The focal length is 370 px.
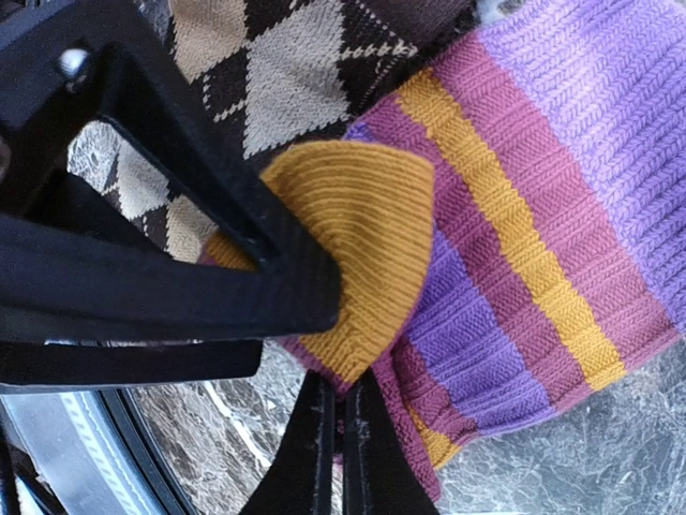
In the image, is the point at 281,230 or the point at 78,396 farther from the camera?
the point at 78,396

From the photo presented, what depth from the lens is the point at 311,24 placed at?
0.080 metres

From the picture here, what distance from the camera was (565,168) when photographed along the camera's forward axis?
0.208 ft

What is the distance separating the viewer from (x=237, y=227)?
0.064 meters

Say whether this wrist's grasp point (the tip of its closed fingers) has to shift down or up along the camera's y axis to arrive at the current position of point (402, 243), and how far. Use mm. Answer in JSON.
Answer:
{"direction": "up", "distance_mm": 33}

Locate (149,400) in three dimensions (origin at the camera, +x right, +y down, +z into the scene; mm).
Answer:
(-93, 72, 162)

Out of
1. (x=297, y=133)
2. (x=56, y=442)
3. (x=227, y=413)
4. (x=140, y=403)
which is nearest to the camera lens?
(x=297, y=133)

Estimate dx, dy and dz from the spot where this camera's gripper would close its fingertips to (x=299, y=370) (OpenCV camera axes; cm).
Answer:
(-1.2, 0.6, 3.5)

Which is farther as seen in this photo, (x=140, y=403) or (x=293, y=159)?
(x=140, y=403)

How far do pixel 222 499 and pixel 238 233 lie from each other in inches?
6.58

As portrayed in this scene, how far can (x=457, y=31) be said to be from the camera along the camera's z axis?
0.072 m

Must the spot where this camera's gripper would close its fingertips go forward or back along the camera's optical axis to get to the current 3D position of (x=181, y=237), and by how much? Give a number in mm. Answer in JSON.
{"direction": "forward", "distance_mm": 36}

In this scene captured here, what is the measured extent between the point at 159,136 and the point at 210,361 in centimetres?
5.5

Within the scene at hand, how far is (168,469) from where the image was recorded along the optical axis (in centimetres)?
17.5

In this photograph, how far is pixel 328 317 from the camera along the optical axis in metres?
0.071

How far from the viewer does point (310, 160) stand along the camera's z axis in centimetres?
6.7

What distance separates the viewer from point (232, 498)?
0.155 meters

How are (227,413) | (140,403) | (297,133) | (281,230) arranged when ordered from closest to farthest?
1. (281,230)
2. (297,133)
3. (227,413)
4. (140,403)

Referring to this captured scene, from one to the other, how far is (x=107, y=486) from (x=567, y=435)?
33.5 cm

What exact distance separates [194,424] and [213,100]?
136 mm

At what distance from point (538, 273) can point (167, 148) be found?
0.252ft

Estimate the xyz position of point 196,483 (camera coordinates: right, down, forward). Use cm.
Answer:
(-7.4, 12.2, 16.5)

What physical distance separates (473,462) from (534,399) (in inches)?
1.39

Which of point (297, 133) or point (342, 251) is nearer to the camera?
point (342, 251)

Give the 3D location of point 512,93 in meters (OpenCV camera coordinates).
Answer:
(0.037, -0.034, 0.064)

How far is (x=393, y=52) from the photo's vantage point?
6.8 cm

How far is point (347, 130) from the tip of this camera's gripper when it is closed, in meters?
0.060
